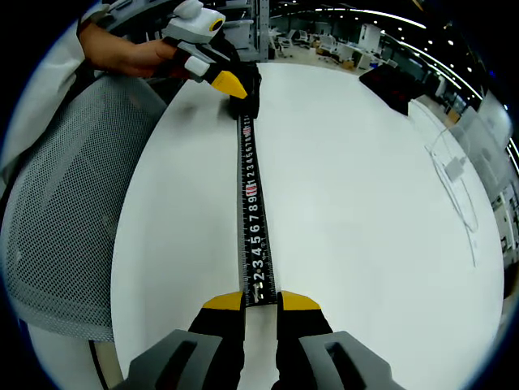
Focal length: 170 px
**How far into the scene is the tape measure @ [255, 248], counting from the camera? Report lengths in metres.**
About 0.139 metres from the camera.

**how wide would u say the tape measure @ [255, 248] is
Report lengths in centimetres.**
roughly 2.4 centimetres

